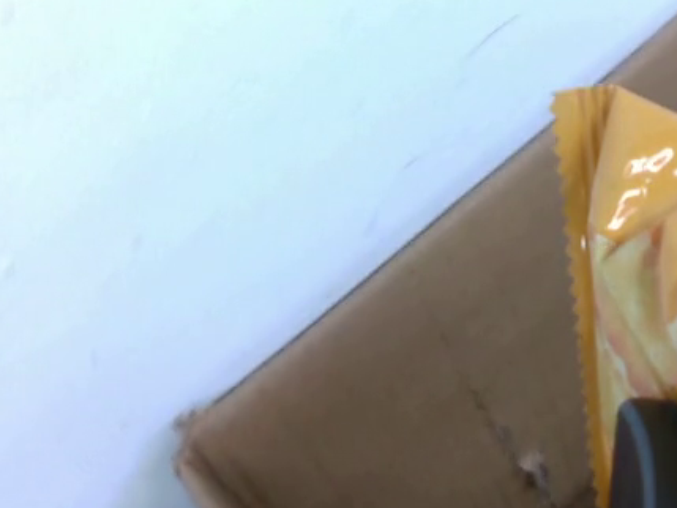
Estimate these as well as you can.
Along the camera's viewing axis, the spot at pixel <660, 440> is 0.097 m out.
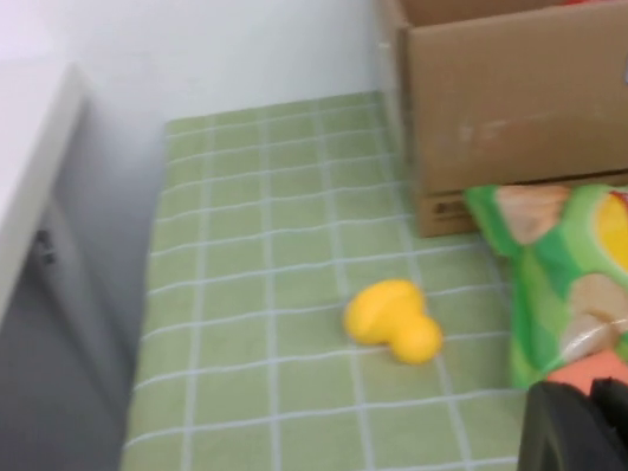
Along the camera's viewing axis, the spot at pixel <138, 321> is 0.830 m out.
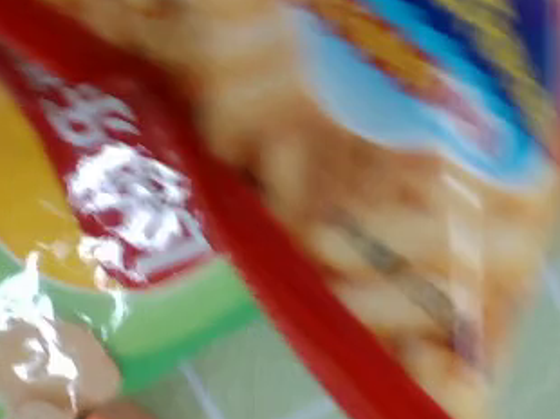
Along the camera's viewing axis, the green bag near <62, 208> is 0.230 m out.
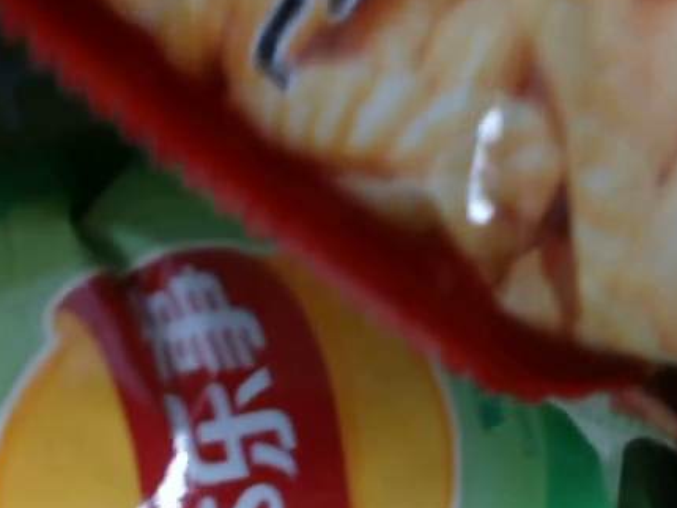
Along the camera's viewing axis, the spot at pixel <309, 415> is 0.133 m out.
